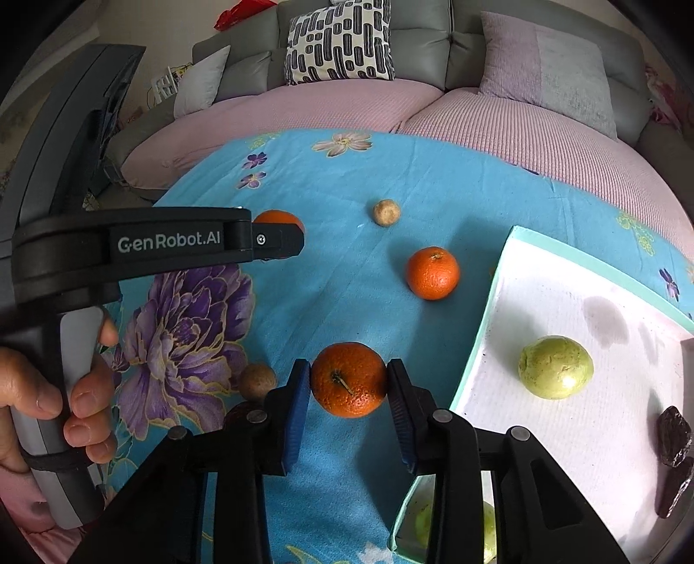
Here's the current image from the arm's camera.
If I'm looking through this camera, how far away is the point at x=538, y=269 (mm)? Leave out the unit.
178
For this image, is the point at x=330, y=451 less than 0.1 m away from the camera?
No
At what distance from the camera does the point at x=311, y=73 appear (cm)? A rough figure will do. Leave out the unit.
63
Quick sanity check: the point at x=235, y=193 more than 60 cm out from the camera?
No
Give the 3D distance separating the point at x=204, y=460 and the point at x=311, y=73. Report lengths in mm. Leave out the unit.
962
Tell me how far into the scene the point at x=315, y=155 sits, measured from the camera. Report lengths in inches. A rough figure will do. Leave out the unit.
13
